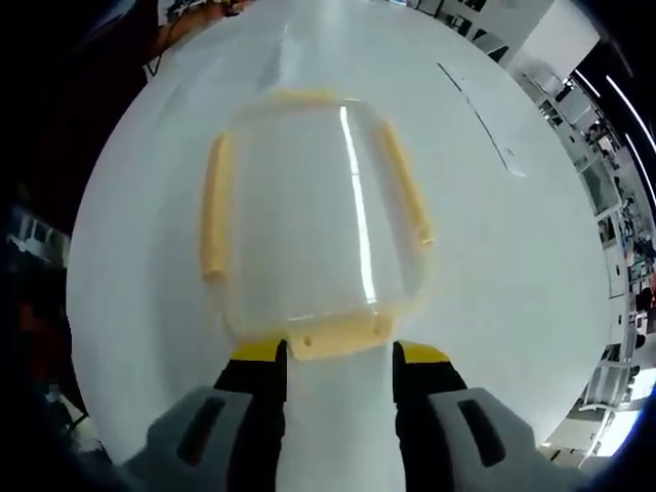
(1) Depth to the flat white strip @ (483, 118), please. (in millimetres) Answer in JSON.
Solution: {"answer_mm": 258}
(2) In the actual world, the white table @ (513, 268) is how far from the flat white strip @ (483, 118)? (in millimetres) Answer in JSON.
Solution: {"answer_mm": 260}
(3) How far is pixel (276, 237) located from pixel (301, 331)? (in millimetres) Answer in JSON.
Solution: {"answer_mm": 70}
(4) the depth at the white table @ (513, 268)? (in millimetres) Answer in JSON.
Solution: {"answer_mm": 183}
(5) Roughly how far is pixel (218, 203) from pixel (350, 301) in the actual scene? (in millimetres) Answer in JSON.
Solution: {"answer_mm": 129}
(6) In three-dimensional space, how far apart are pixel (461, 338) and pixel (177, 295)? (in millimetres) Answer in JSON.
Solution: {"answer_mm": 234}
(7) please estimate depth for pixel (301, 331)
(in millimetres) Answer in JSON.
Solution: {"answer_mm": 139}
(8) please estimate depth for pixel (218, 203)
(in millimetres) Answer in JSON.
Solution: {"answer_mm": 153}
